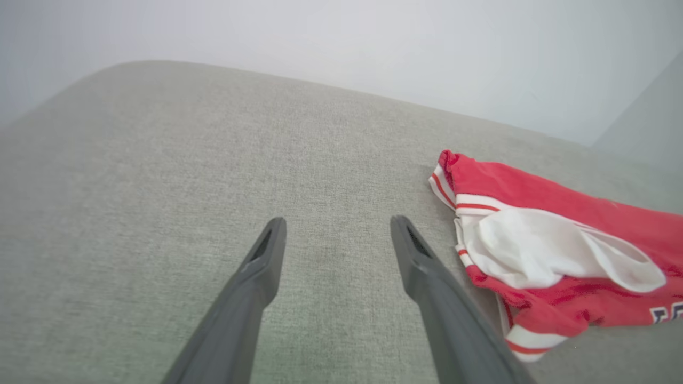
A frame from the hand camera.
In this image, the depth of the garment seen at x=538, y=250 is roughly 16.7 cm.
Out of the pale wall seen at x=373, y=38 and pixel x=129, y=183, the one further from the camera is the pale wall seen at x=373, y=38.
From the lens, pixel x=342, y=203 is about 20.8 cm away.
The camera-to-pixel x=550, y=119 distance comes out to 63.1 cm.
